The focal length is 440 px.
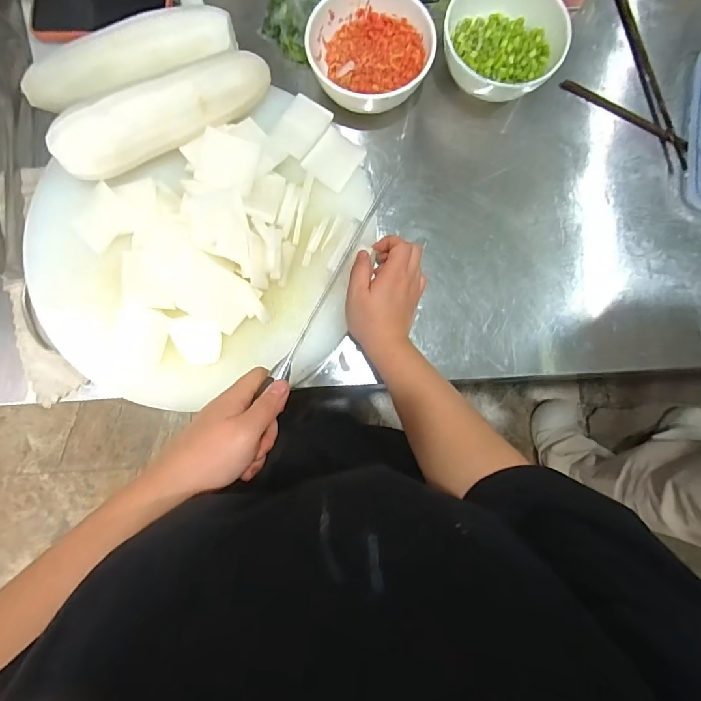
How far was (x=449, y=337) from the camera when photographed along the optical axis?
494 mm

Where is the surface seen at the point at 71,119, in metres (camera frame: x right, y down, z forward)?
(-0.269, -0.223, 0.412)

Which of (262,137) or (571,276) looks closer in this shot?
(262,137)

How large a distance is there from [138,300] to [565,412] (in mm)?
1194

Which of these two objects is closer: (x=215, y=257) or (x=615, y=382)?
(x=215, y=257)

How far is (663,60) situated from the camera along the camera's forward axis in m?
0.550

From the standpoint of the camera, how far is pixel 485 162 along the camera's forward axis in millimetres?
516

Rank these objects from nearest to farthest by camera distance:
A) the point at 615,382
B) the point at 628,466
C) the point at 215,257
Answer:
the point at 215,257, the point at 628,466, the point at 615,382

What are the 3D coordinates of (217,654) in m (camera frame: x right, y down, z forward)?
(-0.097, 0.222, 0.327)

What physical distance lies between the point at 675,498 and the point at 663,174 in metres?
0.607

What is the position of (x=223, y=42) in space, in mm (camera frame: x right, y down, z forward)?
(-142, -343, 477)

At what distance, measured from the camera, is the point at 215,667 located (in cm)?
32.4

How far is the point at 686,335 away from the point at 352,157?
425 millimetres

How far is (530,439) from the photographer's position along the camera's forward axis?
1.286 m

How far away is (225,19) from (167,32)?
0.215ft

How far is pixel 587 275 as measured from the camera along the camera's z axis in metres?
0.508

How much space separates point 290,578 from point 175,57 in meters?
0.543

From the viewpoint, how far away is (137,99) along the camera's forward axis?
412 mm

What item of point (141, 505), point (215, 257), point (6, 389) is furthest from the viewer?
point (6, 389)

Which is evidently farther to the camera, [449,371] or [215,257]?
[449,371]

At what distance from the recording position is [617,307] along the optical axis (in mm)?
499

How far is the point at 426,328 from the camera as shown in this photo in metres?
0.496

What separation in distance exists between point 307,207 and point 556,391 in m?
1.081
